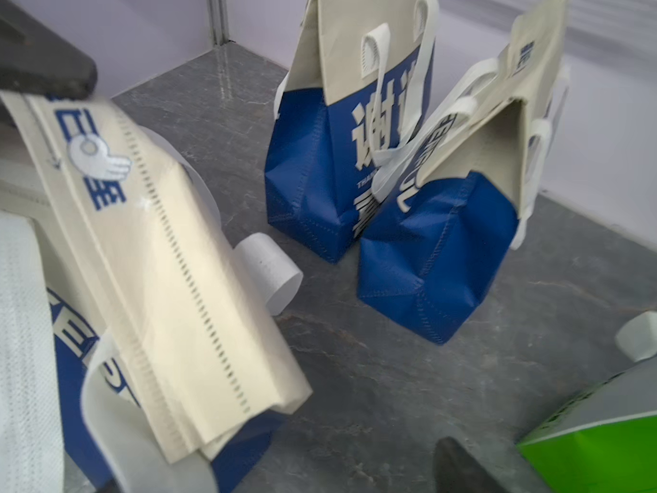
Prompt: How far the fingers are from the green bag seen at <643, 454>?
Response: 27.7cm, roughly.

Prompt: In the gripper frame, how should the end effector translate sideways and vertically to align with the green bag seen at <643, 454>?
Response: Go 23.6cm to the right and 11.5cm down.

